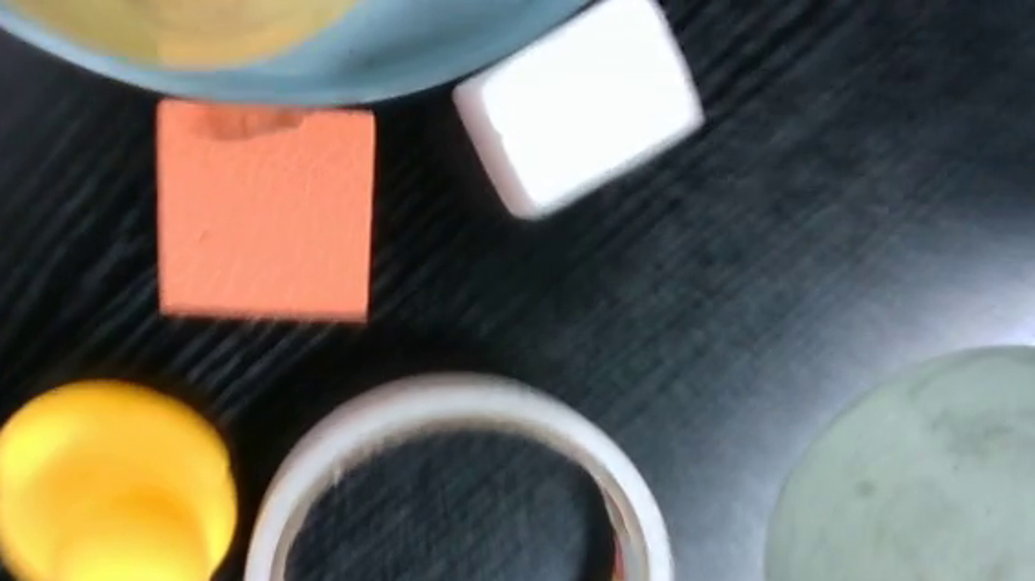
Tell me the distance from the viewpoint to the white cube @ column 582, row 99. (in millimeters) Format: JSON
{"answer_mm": 227}
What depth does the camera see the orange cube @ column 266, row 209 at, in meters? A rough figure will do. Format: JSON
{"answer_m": 0.22}
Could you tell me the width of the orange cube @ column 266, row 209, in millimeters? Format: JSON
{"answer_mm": 42}
